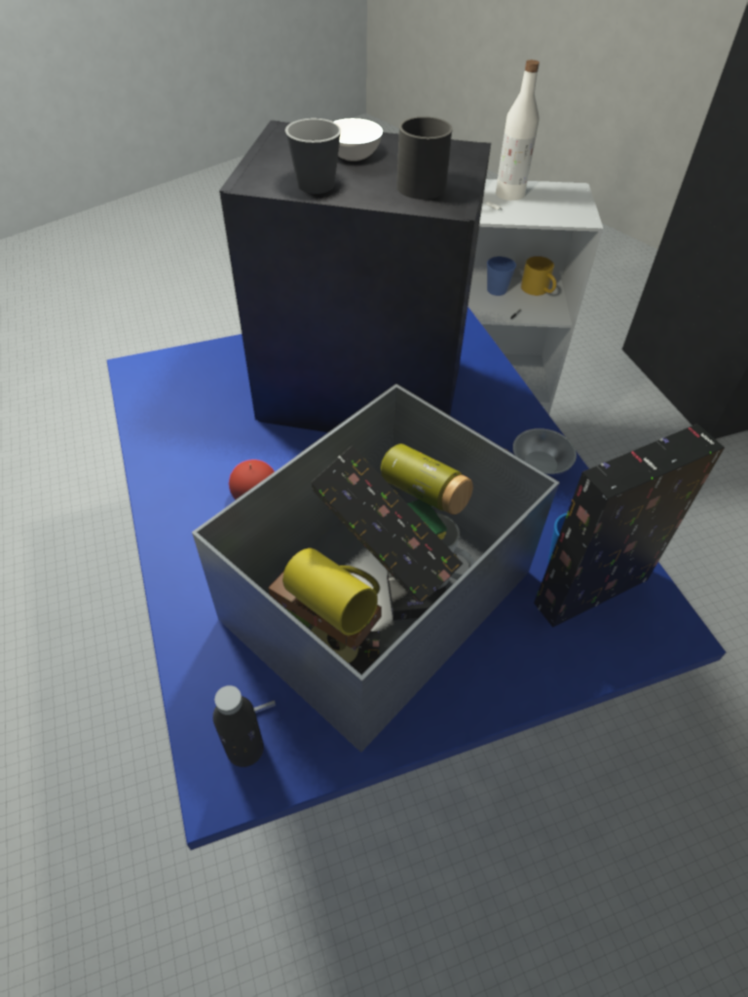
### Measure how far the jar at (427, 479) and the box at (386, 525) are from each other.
0.11 meters

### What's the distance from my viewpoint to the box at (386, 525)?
0.89 meters

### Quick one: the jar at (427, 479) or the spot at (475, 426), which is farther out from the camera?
the spot at (475, 426)

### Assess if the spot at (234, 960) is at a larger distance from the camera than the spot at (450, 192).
yep

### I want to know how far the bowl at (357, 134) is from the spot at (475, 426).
0.55 meters

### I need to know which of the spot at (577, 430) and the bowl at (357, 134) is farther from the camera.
the spot at (577, 430)

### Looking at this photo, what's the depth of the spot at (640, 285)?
3.05 meters

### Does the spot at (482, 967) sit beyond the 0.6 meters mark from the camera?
yep

